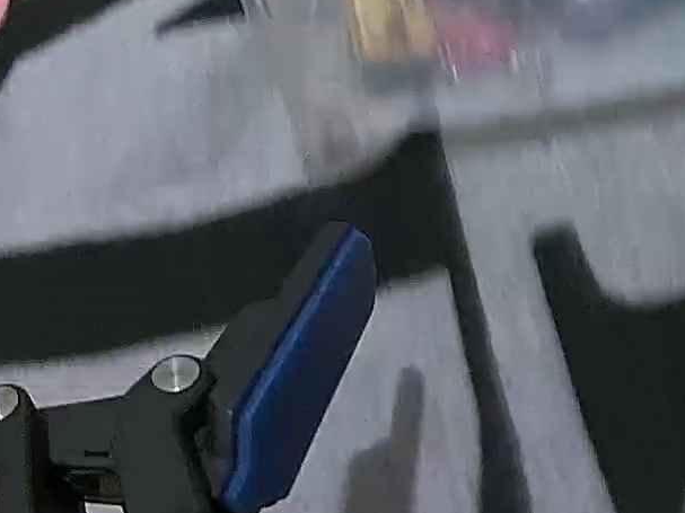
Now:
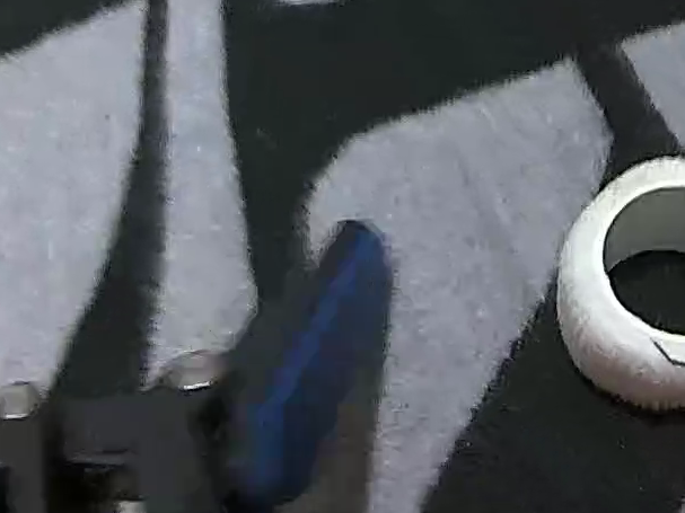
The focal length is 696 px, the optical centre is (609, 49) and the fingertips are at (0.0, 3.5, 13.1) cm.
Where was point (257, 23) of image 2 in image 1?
[590, 321]
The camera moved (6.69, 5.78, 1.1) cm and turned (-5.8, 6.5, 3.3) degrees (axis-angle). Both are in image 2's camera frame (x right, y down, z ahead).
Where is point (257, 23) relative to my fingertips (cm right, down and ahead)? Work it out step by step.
In image 1: (590, 321)
Lens distortion: too large to triangulate
Depth ≈ 15.6 cm
Right of the camera ≈ -8.7 cm
Down from the camera ≈ -0.6 cm
From the fingertips = (right, down, depth) − fingertips = (-8.7, -0.6, 15.6) − (0.0, 3.5, 13.1) = (-8.7, -4.1, 2.5) cm
If I closed now, would that point be between the fingertips? no
